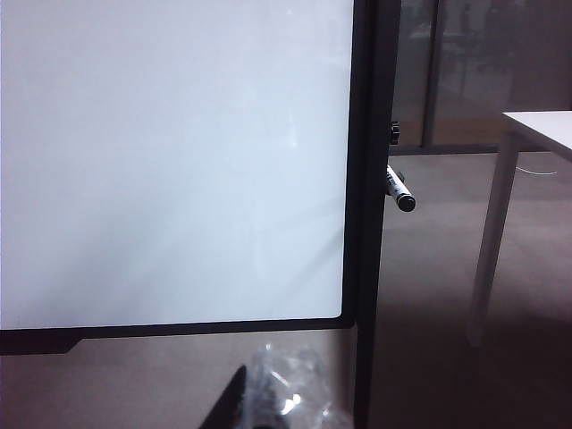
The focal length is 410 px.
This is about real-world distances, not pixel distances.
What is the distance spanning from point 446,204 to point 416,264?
717mm

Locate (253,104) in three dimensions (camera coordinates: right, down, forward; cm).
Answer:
(-3.5, -10.2, 38.2)

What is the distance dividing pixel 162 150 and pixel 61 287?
0.20 metres

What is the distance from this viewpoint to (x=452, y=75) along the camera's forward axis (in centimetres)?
299.6

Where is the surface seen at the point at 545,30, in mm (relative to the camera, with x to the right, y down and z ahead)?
(1783, -1278, 2845)

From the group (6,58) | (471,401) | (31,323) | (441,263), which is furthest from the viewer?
(441,263)

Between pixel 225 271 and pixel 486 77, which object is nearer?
pixel 225 271

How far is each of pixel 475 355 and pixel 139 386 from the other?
107.5cm

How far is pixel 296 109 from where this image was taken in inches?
15.17

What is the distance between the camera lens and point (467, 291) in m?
1.64

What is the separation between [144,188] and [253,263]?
14.1cm

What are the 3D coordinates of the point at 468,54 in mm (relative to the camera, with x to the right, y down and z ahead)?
(1275, -1136, 2933)

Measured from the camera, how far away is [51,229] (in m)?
0.43

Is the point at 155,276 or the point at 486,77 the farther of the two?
the point at 486,77

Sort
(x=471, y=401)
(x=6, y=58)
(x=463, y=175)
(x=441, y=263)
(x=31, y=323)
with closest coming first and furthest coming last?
(x=6, y=58) → (x=31, y=323) → (x=471, y=401) → (x=441, y=263) → (x=463, y=175)

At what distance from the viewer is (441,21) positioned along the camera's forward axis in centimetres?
285.5

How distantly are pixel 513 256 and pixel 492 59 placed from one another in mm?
1748

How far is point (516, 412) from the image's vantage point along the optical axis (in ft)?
3.72

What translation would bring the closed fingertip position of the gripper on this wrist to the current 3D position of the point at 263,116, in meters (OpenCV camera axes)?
(-0.018, -0.129, 0.291)

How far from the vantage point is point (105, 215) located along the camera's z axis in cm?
42.3

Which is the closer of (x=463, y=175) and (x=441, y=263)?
(x=441, y=263)

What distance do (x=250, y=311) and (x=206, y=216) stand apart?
0.13 m

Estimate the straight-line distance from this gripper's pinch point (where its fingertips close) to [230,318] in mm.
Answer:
406

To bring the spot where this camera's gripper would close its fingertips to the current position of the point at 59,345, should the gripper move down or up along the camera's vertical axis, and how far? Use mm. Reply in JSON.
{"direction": "down", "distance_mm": 115}

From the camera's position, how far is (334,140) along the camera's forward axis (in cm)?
40.0

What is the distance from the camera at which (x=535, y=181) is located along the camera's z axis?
2672 millimetres

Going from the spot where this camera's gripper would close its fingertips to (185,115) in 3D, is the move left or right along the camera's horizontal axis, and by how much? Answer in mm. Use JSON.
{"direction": "left", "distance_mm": 91}
